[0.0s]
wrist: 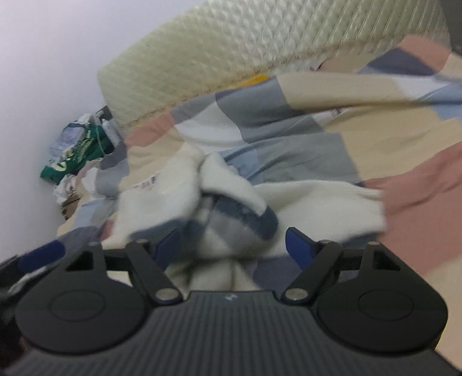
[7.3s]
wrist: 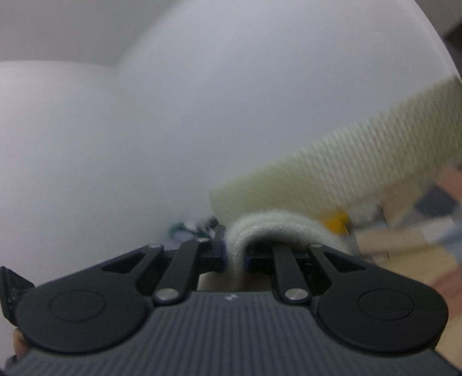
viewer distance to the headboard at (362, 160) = 98 cm
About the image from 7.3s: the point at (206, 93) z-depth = 142 cm
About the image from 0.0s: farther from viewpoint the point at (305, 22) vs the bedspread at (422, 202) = The point at (305, 22)
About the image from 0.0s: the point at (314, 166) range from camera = 34 cm
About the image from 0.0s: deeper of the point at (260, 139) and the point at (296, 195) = The point at (260, 139)
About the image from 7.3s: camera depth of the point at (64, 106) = 125 cm
